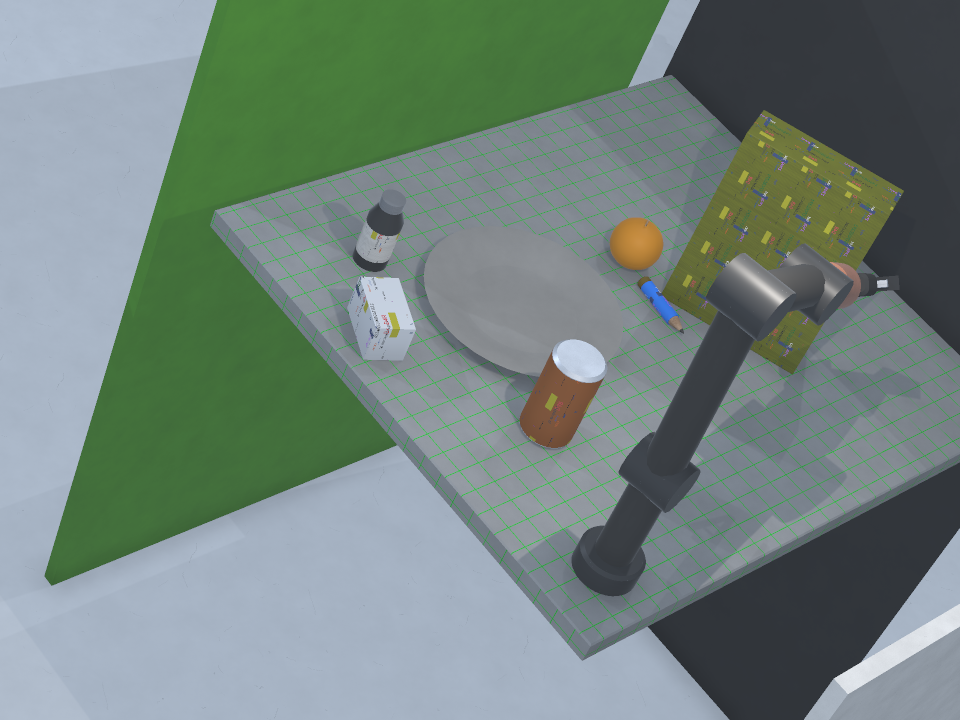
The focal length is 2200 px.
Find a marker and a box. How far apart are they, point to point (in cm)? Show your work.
Marker: at (660, 303), depth ≈ 276.9 cm
Box: at (381, 318), depth ≈ 252.6 cm
Difference across the image ≈ 34.0 cm
Depth difference = 276.9 − 252.6 = 24.3 cm
Distance = √(difference across the image² + depth difference²) = √(34.0² + 24.3²) = 41.8 cm
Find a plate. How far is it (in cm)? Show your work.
Position in the image: (519, 297)
Edge pixels: (429, 254), (617, 348)
Size in the image = √((617 − 429)² + (348 − 254)²) = 210 px
Real size ≈ 25.6 cm
Depth = focal length × real size / size in the image = 2200 × 25.6 / 210 = 268.2 cm
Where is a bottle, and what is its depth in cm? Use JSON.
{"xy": [380, 232], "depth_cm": 261.5}
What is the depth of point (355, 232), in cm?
269.9
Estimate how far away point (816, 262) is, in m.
2.262
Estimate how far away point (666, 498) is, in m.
2.298
